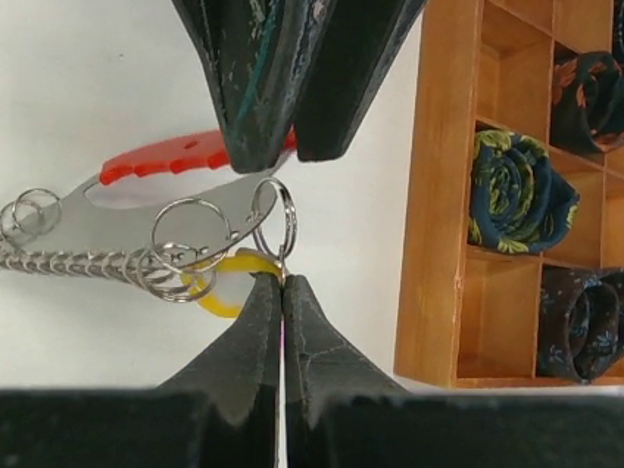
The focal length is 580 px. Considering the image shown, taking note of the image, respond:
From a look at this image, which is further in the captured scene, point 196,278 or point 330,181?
point 330,181

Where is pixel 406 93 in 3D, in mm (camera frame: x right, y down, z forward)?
(66, -98, 401)

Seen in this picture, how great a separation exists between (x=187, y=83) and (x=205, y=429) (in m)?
0.287

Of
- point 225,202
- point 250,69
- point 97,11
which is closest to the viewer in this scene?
point 250,69

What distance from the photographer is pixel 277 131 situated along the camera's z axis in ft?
0.404

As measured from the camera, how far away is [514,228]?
0.397m

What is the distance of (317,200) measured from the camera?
35.3cm

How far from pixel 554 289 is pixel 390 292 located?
117mm

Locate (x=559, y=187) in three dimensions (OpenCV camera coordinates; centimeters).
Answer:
(17.1, -3.2, 40.0)

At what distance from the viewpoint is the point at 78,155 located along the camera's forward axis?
0.267 meters

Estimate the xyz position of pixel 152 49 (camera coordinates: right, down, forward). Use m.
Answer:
(-0.082, -0.095, 0.289)

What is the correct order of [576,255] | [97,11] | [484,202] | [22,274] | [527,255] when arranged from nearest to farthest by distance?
[22,274] → [97,11] → [484,202] → [527,255] → [576,255]

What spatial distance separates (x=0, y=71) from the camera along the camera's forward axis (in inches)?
9.73

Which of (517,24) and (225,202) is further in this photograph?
(517,24)

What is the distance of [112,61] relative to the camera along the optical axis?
0.908 ft

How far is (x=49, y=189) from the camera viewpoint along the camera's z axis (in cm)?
25.9

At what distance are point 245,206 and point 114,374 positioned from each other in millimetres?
164

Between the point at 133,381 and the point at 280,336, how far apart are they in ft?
0.669

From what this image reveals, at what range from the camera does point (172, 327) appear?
0.296 metres

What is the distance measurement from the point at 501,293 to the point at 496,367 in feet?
0.175

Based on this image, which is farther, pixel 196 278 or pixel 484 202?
pixel 484 202

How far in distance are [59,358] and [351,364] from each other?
21.6 centimetres

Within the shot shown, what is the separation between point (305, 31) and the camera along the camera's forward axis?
0.359 feet
